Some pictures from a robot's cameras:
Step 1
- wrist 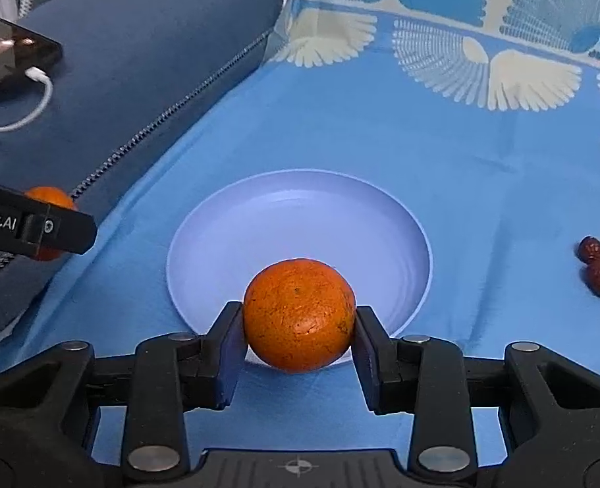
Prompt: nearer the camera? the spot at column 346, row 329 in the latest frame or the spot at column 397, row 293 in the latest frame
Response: The spot at column 346, row 329 in the latest frame.

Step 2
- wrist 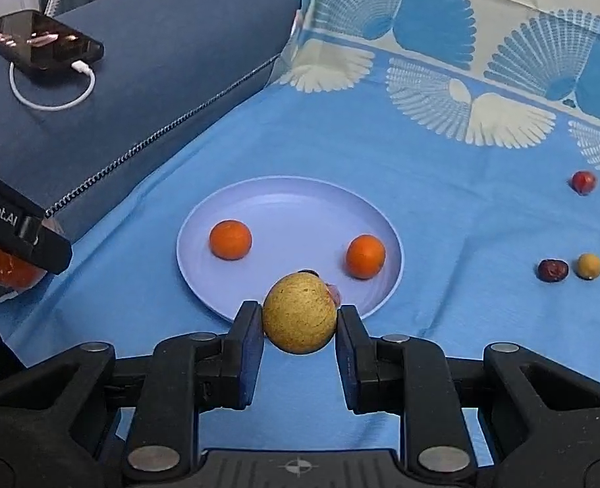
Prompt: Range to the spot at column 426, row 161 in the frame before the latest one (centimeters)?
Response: About 47.8 cm.

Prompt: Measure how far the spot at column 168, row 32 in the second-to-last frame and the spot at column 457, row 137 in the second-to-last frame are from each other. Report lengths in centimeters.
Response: About 32.3 cm.

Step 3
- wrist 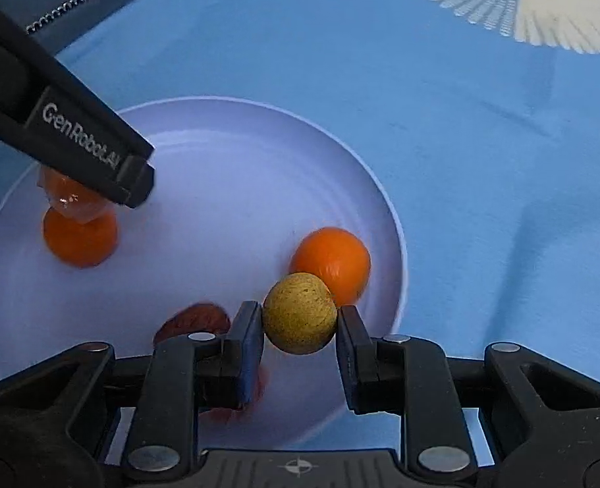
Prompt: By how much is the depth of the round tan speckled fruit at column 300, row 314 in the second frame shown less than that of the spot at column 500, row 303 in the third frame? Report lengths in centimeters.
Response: 9.4 cm.

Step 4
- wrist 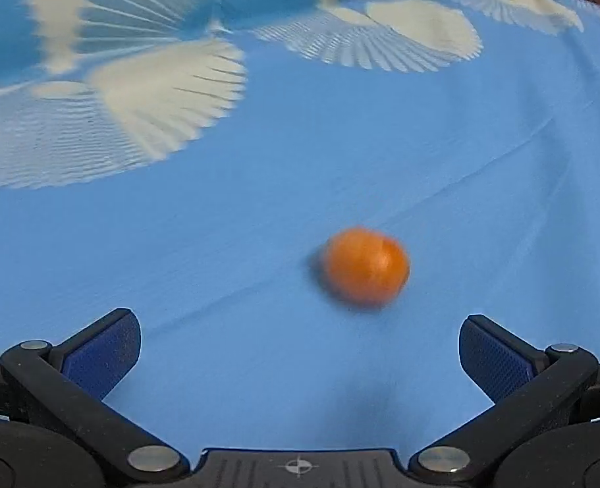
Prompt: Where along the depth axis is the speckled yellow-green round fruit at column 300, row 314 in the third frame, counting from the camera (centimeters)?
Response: About 13.2 cm.

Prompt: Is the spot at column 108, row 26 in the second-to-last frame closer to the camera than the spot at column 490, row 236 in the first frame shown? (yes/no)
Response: Yes.

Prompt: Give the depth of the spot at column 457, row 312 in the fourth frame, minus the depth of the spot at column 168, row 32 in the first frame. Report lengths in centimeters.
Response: -24.1 cm.

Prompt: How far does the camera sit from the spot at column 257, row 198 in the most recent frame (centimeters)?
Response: About 26.6 cm.

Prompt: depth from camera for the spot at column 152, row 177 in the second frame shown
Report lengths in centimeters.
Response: About 48.8 cm.

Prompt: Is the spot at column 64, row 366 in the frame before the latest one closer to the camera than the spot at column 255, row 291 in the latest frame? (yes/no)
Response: Yes.

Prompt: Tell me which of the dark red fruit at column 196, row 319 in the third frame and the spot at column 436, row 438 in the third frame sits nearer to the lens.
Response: The spot at column 436, row 438 in the third frame.

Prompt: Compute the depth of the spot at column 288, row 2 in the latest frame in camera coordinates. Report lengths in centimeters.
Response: About 46.4 cm.

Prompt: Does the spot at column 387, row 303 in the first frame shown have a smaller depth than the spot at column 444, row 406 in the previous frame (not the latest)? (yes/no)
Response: No.

